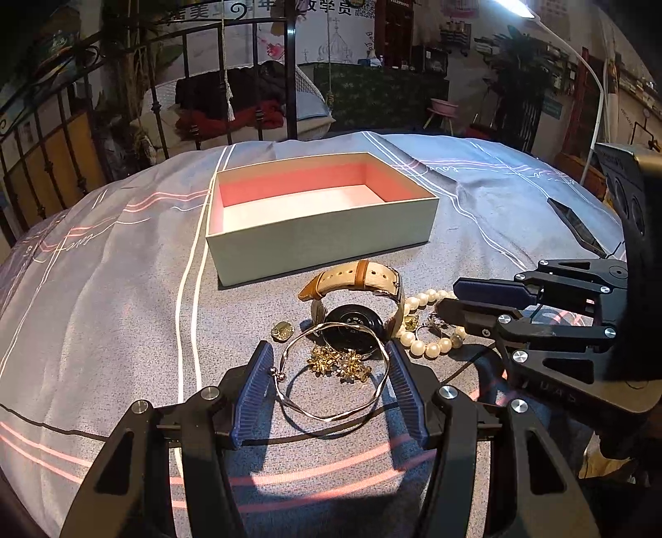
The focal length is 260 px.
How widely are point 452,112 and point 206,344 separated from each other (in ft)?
10.337

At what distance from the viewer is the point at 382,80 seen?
6.554ft

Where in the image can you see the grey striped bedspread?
[104,311]

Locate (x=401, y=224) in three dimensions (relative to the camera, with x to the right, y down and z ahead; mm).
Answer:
(62, -48, 213)

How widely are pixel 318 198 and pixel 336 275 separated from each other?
0.663 ft

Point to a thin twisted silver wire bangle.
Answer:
(331,410)

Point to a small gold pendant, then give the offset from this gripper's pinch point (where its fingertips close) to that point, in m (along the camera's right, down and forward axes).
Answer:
(283, 330), offset (-0.031, -0.001, 0.034)

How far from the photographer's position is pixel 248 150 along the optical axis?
0.428 meters

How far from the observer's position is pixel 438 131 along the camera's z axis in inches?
97.51

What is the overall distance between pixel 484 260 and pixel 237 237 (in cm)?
21.9

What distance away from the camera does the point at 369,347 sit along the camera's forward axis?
14.7cm

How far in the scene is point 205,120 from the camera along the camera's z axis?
1031mm

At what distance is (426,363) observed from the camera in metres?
0.145

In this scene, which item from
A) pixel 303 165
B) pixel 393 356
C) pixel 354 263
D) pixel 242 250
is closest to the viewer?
pixel 393 356

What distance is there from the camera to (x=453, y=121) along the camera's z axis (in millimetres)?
2456

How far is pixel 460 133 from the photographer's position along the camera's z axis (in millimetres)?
2472

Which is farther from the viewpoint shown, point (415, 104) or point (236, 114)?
point (415, 104)

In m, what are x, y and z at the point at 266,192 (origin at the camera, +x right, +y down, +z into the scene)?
(-0.081, -0.109, 0.301)

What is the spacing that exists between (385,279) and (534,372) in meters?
0.084

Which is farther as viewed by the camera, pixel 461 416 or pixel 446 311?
pixel 446 311
